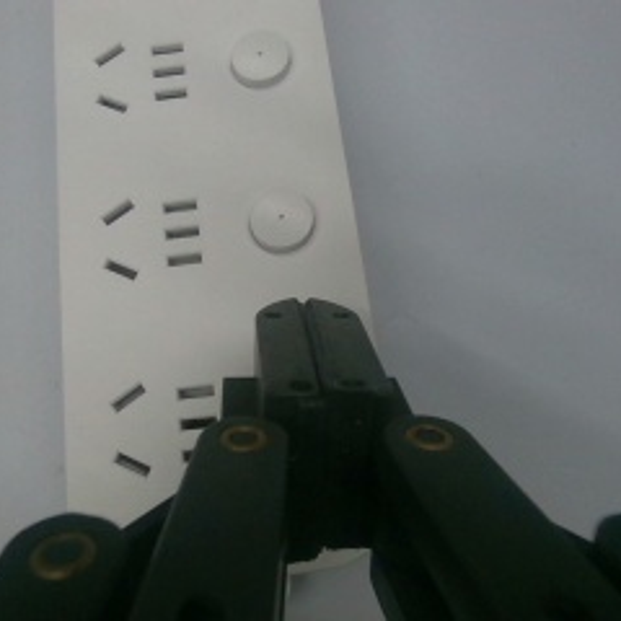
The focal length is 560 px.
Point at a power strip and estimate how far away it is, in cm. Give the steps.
Pixel: (210, 226)
Endpoints: (60, 263), (358, 255)
Span in the image = √((358 − 60)² + (263 − 255)²) = 298 px
True span ≈ 6.6 cm
Distance from the camera = focal length × true span / span in the image = 560 × 6.6 / 298 = 12.4 cm
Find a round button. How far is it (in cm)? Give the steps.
Pixel: (260, 53)
Endpoints: (231, 59), (291, 59)
Span in the image = 291 − 231 = 60 px
True span ≈ 1.4 cm
Distance from the camera = focal length × true span / span in the image = 560 × 1.4 / 60 = 13.1 cm
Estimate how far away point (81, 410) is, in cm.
11.8
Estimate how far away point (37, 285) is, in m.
0.157
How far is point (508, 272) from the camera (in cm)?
15.1
